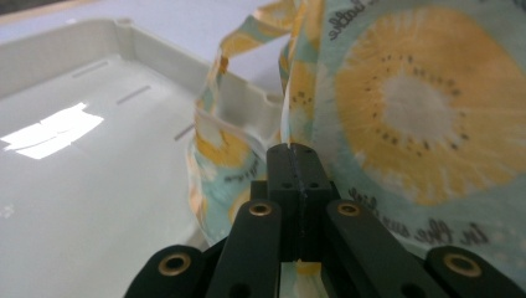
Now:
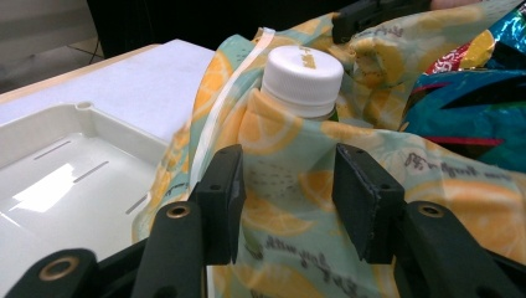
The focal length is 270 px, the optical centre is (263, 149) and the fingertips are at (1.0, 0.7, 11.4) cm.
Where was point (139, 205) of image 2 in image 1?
[187, 132]
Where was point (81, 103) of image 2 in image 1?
[120, 18]
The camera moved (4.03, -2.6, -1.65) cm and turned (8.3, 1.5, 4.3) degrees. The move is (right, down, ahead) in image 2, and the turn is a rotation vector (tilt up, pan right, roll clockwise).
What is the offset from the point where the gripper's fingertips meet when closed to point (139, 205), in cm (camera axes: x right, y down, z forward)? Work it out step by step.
Match in image 1: (187, 132)
Lens distortion: small
Corrected for the turn = (187, 132) rotated by (-8.3, -1.5, -4.3) degrees = (179, 177)
Parallax in x = 179 - 139 = 40 px
Pixels from centre = 179 - 263 = -84 px
Depth = (focal length * move right - pixels from centre * move ahead) / parallax = (270 * 4.03 - (-84) * (-1.65)) / 40 = (1088.1 - 138.6) / 40 = 949.5 / 40 = 23.7 cm
Right of the camera = (x - centre x) * depth / focal length = (139 - 263) * 23.7 / 270 = -10.9 cm
Down from the camera = (y - centre y) * depth / focal length = (205 - 149) * 23.7 / 270 = 4.9 cm
Offset = (right, down, depth) - fingertips = (-10.9, 4.9, 23.7) - (1.0, 0.7, 11.4) = (-11.9, 4.2, 12.3) cm
Between the fingers? no
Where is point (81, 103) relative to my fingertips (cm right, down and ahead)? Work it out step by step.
Match in image 1: (120, 18)
Lens distortion: small
Corrected for the turn = (120, 18) rotated by (-8.3, -1.5, -4.3) degrees = (111, 73)
Parallax in x = 111 - 81 = 30 px
Pixels from centre = 111 - 263 = -152 px
Depth = (focal length * move right - pixels from centre * move ahead) / parallax = (270 * 4.03 - (-152) * (-1.65)) / 30 = (1088.1 - 250.8) / 30 = 837.3 / 30 = 27.9 cm
Right of the camera: about -19.0 cm
Down from the camera: about -4.8 cm
Offset = (right, down, depth) - fingertips = (-19.0, -4.8, 27.9) - (1.0, 0.7, 11.4) = (-20.0, -5.5, 16.5) cm
Between the fingers? no
